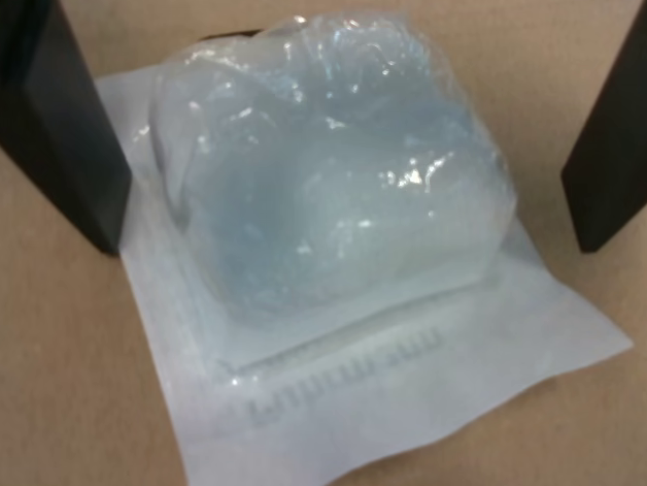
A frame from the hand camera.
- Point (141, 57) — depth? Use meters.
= 0.136
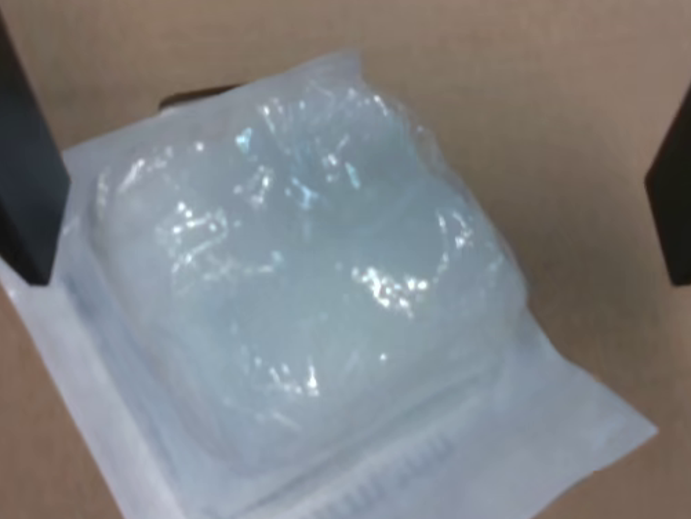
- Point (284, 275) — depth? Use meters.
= 0.120
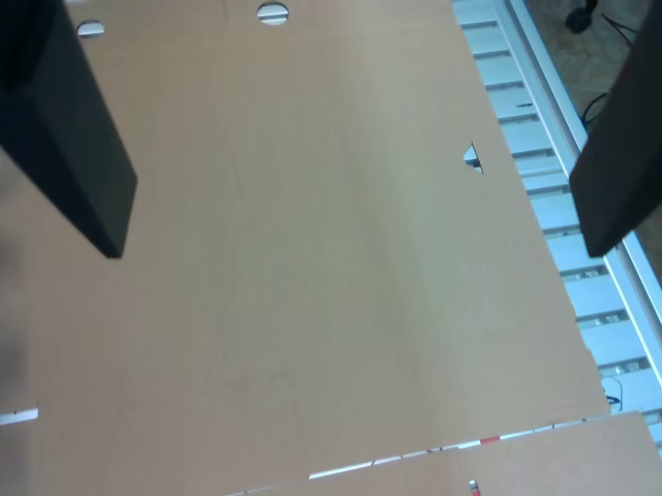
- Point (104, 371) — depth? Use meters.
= 0.457
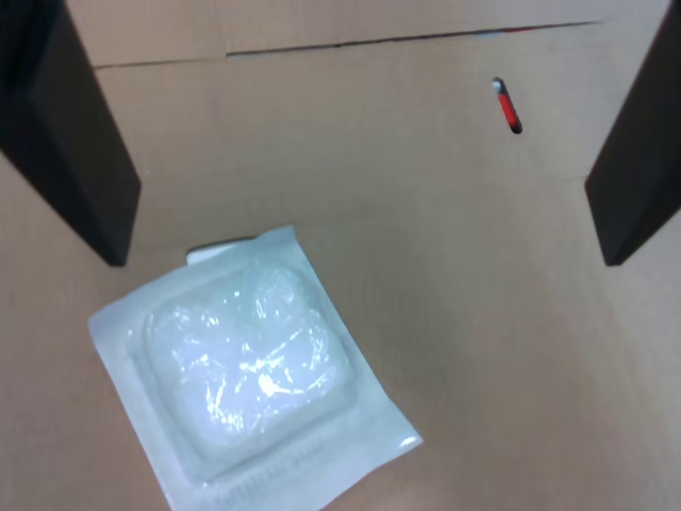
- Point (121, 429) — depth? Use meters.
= 0.198
